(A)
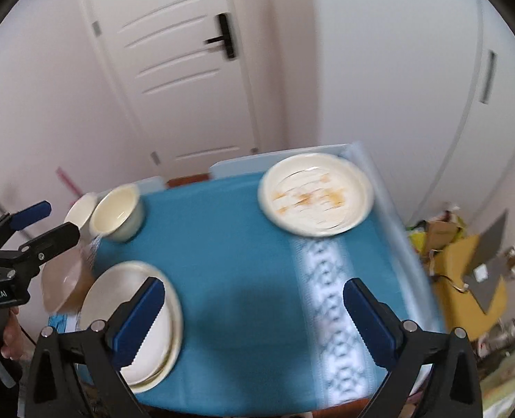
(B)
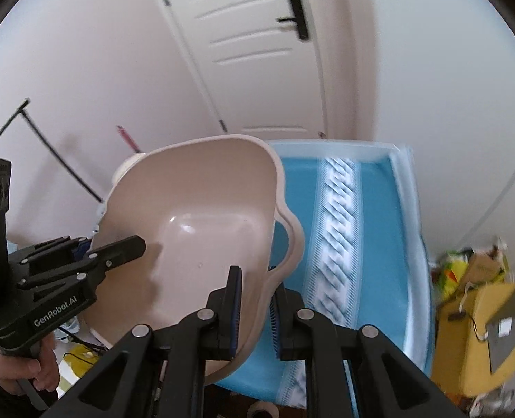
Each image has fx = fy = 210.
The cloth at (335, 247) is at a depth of 10 in.
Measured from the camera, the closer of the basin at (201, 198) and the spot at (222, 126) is the basin at (201, 198).
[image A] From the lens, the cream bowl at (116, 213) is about 14 in away.
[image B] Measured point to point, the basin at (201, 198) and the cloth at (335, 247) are 7 in apart.
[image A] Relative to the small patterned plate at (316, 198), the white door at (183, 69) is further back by 23 in.
